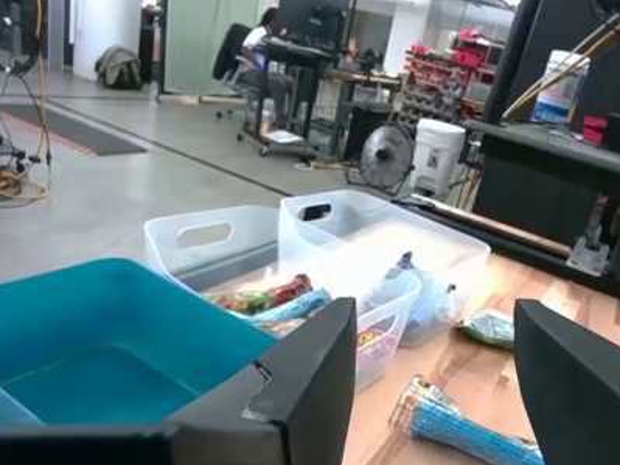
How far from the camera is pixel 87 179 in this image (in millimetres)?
3452

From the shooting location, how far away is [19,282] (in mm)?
350

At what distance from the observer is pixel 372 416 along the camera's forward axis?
369 mm

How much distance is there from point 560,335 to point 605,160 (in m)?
1.086

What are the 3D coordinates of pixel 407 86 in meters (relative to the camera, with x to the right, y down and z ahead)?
(0.899, -1.334, 4.512)

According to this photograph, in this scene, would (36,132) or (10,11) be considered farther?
(36,132)

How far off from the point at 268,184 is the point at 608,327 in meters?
3.480

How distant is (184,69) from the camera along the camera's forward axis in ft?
18.665

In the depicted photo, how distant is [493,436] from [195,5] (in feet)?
18.969

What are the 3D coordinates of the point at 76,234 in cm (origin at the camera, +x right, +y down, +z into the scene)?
(-113.6, 0.8, 269.3)

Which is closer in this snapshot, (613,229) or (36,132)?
(613,229)

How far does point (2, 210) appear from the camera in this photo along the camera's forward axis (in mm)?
2832

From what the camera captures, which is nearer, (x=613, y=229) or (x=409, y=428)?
(x=409, y=428)

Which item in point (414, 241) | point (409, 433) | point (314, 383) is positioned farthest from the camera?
point (414, 241)

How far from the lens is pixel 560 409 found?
77 millimetres

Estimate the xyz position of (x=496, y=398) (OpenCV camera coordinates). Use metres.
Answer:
(0.157, 0.141, 0.405)

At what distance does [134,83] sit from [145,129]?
5.732 feet

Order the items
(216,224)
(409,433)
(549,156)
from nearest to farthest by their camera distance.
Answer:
1. (409,433)
2. (216,224)
3. (549,156)

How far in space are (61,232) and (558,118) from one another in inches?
92.59

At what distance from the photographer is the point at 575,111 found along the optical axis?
4.812 feet

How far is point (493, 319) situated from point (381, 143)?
374.2cm

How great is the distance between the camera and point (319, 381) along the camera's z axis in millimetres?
71

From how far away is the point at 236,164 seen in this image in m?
4.320
